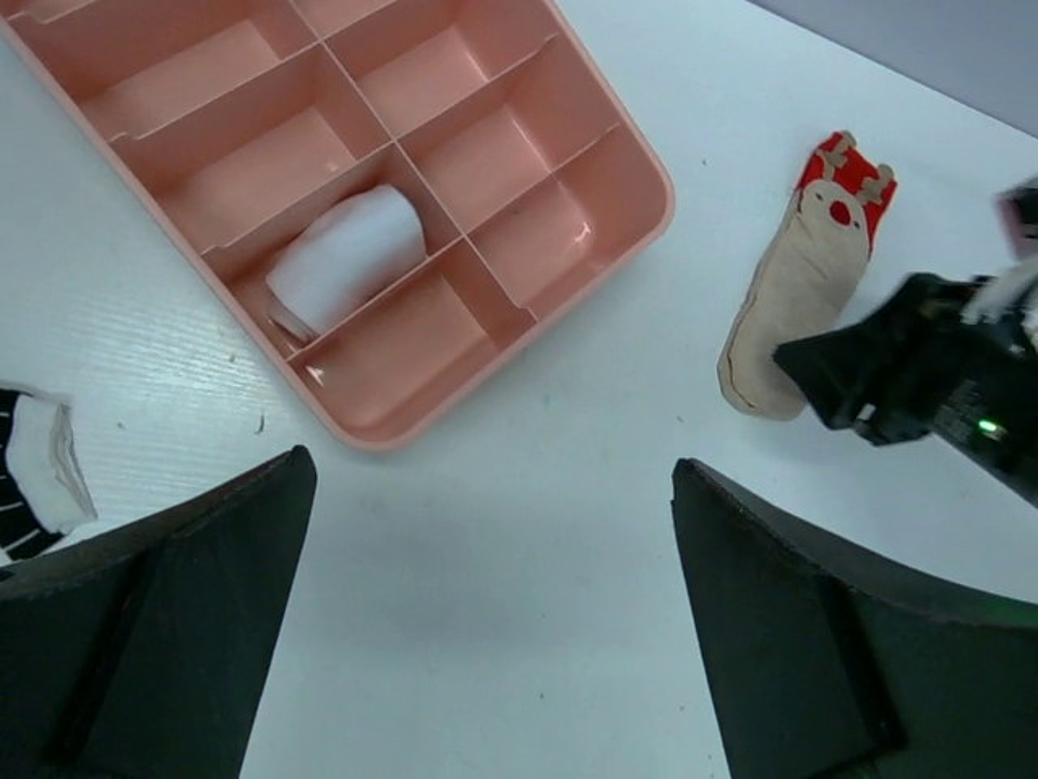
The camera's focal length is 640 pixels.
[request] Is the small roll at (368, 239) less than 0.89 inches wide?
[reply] nope
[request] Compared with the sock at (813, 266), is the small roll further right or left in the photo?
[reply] left
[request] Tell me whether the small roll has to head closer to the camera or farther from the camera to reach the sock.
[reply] farther
